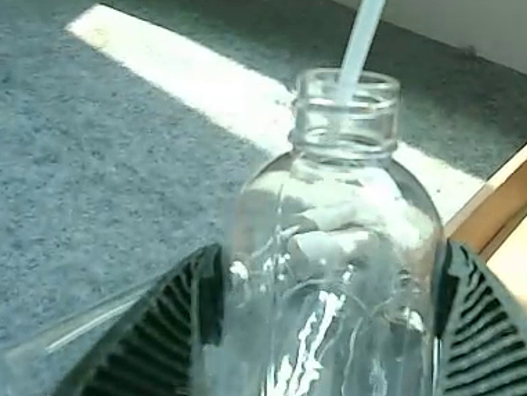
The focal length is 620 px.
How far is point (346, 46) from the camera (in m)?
0.497
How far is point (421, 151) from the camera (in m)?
0.383
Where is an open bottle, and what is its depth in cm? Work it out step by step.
Pixel: (334, 266)
Edge pixels: (227, 266), (438, 282)
Apparent size = sqrt((438 - 227)^2 + (282 - 266)^2) = 212 px
Actual size: about 4.0 cm
Depth = focal length * actual size / apparent size = 620 * 4.0 / 212 = 11.7 cm
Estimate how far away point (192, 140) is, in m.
0.369
